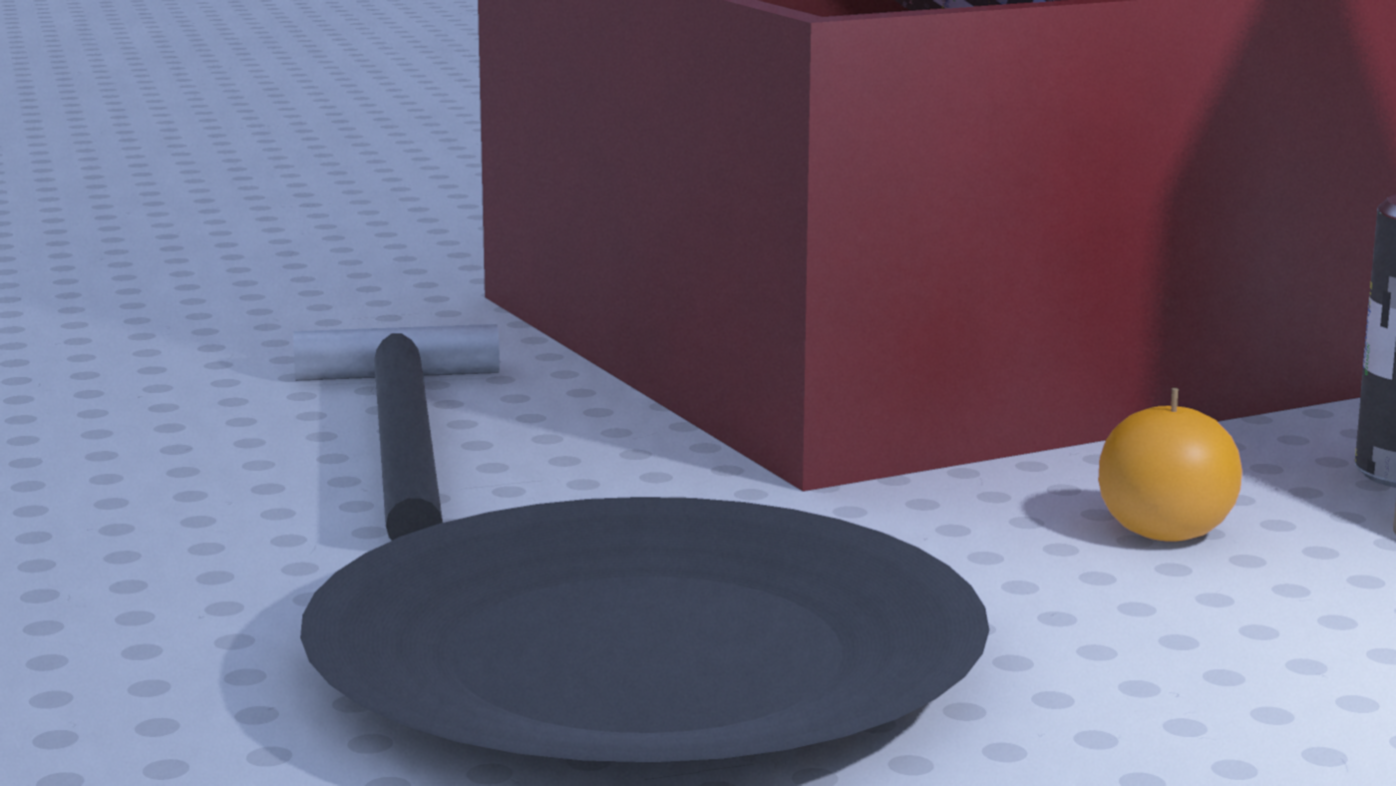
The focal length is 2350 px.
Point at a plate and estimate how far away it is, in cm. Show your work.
Position in the image: (644, 628)
Endpoints: (301, 629), (988, 629)
Span in the image = 988 − 301 = 687 px
Real span ≈ 26.2 cm
Depth = focal length × real span / span in the image = 2350 × 26.2 / 687 = 89.6 cm
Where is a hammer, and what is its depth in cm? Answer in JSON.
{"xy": [401, 399], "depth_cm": 115.9}
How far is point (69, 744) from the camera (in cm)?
84.4
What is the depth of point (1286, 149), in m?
1.186
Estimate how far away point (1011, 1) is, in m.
1.354
